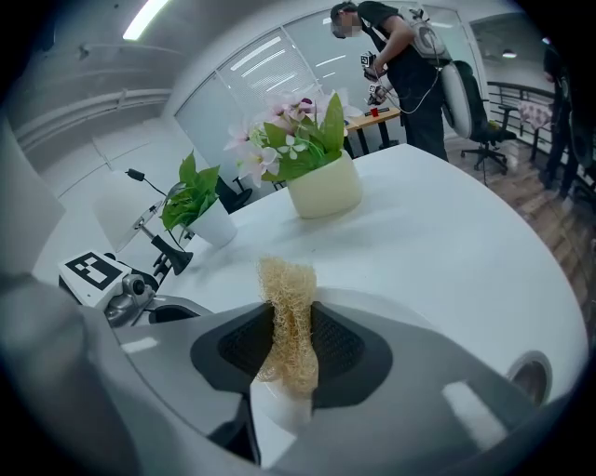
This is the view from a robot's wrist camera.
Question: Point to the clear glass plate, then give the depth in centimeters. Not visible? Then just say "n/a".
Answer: n/a

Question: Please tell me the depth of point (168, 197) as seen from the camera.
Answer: 24.9 cm

